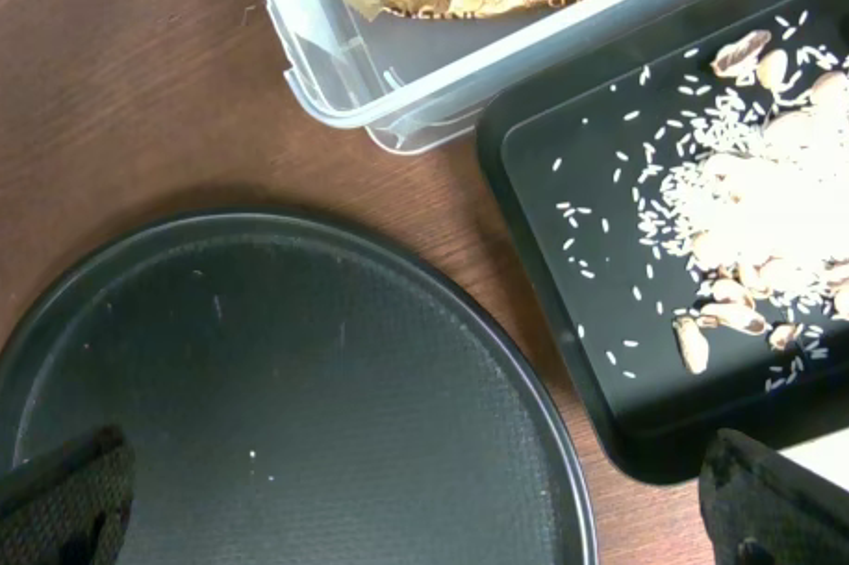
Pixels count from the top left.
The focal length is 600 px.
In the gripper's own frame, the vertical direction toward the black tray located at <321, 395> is down.
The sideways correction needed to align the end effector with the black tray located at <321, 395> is 2.0 inches to the left.
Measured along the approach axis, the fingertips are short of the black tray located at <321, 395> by 7.4 inches.
